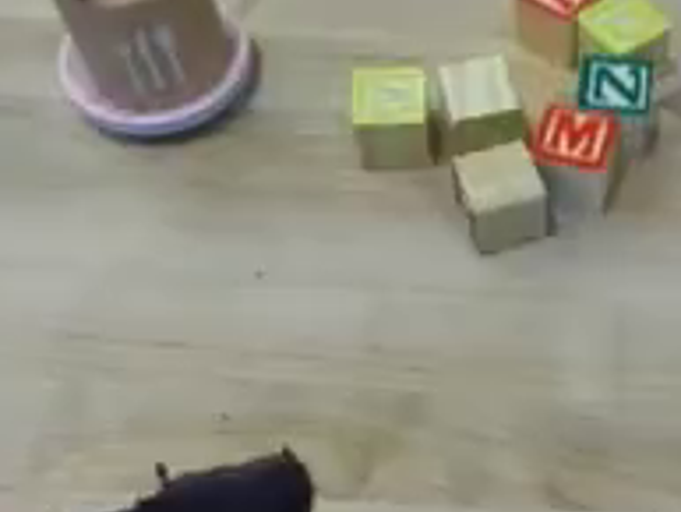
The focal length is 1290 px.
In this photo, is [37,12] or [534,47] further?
[37,12]

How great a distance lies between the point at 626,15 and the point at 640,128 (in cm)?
5.4

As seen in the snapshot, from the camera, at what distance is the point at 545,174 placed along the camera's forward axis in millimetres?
520

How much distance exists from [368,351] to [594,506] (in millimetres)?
109

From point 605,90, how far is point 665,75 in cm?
5.3

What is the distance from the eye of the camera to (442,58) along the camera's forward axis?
1.938 ft

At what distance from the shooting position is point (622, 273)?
0.51 m

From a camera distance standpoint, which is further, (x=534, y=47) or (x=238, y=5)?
(x=238, y=5)

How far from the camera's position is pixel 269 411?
50.0cm

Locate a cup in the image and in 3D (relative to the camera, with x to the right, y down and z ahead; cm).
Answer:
(142, 15), at (-7.3, -9.2, 53.6)

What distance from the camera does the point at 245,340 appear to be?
51.9cm

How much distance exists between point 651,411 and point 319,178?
6.89 inches

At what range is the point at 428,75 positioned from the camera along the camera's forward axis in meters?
0.59

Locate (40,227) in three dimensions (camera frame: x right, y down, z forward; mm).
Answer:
(-119, -10, 564)

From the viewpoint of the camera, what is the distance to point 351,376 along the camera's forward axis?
50.3 cm

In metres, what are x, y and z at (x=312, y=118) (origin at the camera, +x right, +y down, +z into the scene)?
(-0.010, -0.059, 0.579)

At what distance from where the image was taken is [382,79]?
546 mm
